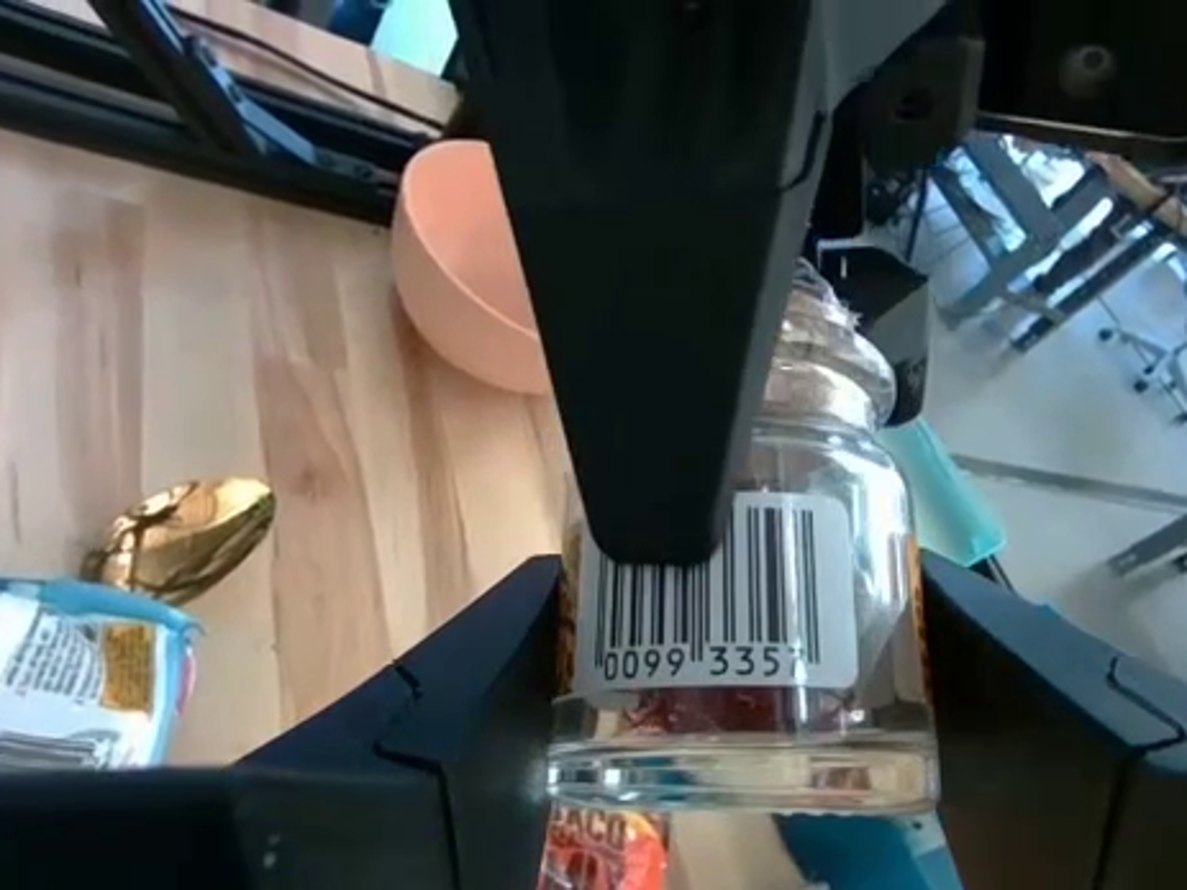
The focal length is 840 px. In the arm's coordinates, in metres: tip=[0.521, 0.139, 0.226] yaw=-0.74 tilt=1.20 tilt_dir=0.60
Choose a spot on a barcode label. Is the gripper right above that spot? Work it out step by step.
Barcode label: at (708, 604)
Spot straight below the gripper: (746, 596)
Offset right in the image ≈ -0.018 m
Offset up in the image ≈ -0.018 m
Image right, in the arm's axes = (cos(yaw), sin(yaw)) = (cos(-0.74), sin(-0.74)) = (0.738, -0.674)
Image up, in the arm's axes = (-sin(yaw), cos(yaw)) = (0.674, 0.738)
Move = offset right × image right + offset up × image up = -0.018 × (0.738, -0.674) + (-0.018) × (0.674, 0.738) = (-0.025, -0.001) m
Goal = tip + move = (0.521, 0.139) + (-0.025, -0.001) = (0.496, 0.138) m
Length of the move = √((-0.025)² + (-0.001)²) = 0.025 m
Lined up (within 0.02 m)? 0.025 ≥ 0.02, so no
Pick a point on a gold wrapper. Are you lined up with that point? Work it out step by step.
Gold wrapper: at (185, 537)
Spot straight below the gripper: (746, 596)
Offset right in the image ≈ -0.086 m
Offset up in the image ≈ 0.118 m
Image right, in the arm's axes = (cos(yaw), sin(yaw)) = (cos(-0.74), sin(-0.74)) = (0.738, -0.674)
Image up, in the arm's axes = (-sin(yaw), cos(yaw)) = (0.674, 0.738)
Move = offset right × image right + offset up × image up = -0.086 × (0.738, -0.674) + 0.118 × (0.674, 0.738) = (0.016, 0.145) m
Goal = tip + move = (0.521, 0.139) + (0.016, 0.145) = (0.537, 0.284) m
Length of the move = √(0.016² + 0.145²) = 0.146 m
Lined up (within 0.02 m)? 0.146 ≥ 0.02, so no
